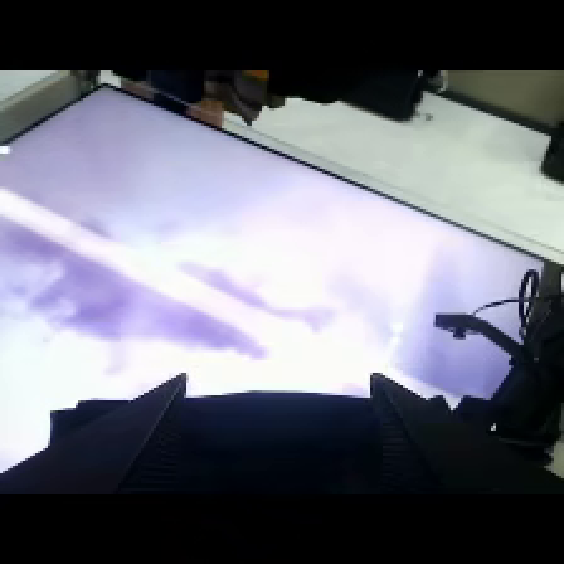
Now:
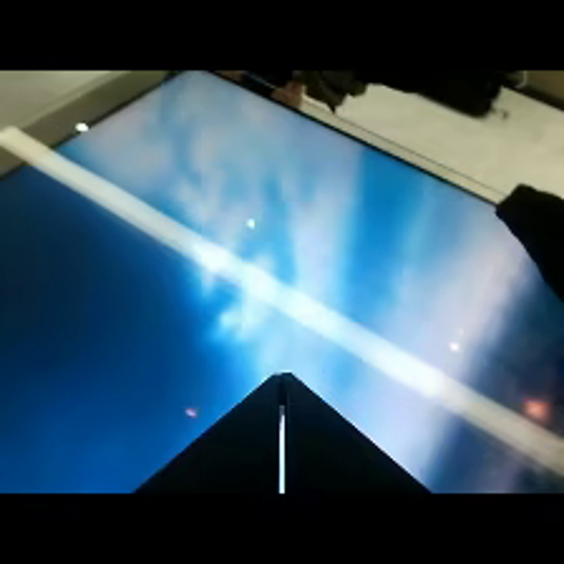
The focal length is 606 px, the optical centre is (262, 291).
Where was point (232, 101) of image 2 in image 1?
[147, 119]
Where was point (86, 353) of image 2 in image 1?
out of view
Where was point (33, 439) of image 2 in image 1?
out of view
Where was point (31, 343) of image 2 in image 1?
out of view
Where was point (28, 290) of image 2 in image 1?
out of view
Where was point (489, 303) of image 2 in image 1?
[413, 308]
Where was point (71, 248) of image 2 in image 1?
out of view
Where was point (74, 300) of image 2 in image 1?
out of view
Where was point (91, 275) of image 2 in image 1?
out of view
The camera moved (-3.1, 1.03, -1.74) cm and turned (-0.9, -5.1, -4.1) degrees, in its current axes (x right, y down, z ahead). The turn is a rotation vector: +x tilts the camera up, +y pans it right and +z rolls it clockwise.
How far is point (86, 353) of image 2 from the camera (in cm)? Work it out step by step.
In image 1: out of view, so can't triangulate
Depth ≈ 68.4 cm
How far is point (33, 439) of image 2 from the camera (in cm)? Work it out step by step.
In image 1: out of view, so can't triangulate
Depth ≈ 61.1 cm
